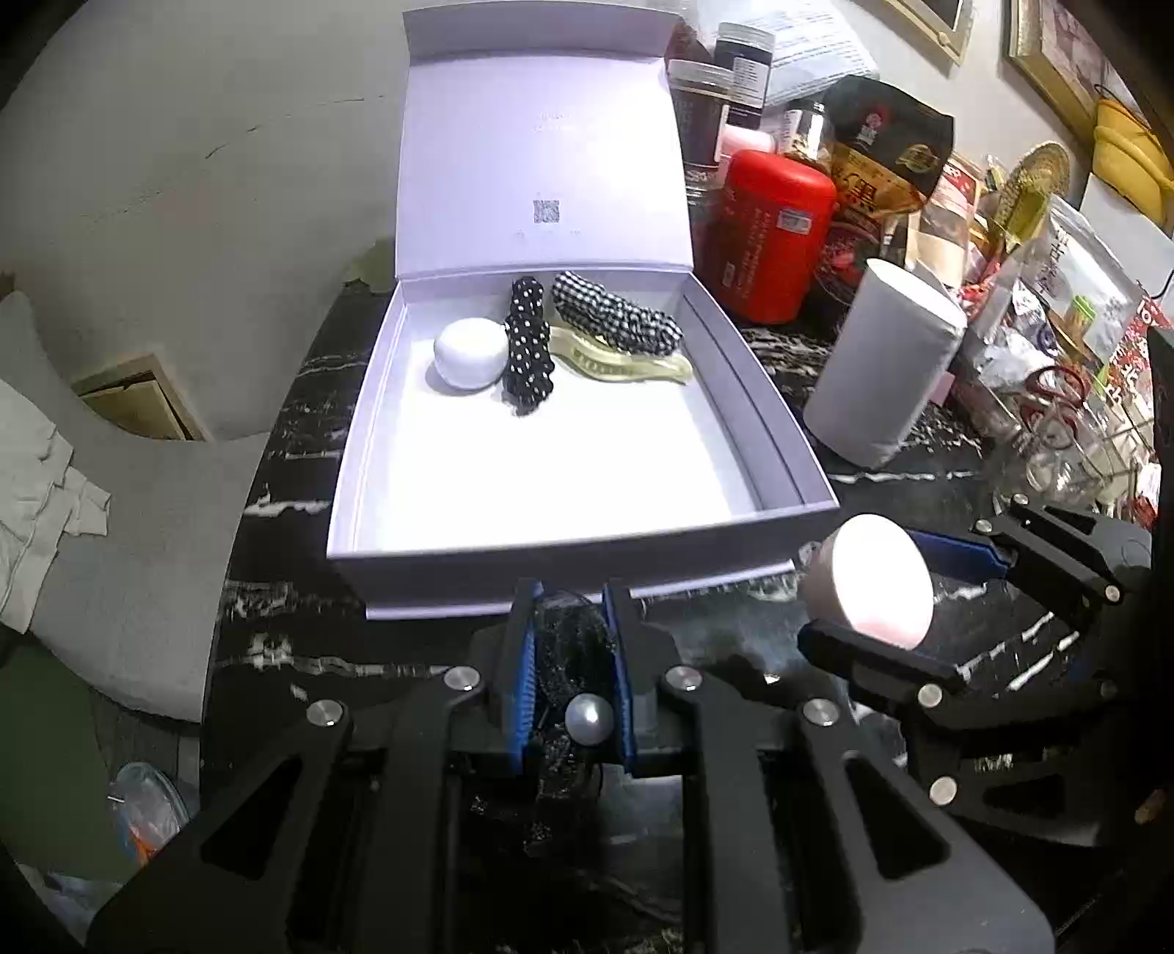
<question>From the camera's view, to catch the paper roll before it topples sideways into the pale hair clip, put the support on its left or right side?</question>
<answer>Left</answer>
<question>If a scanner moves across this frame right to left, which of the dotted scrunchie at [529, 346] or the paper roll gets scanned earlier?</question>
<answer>The paper roll</answer>
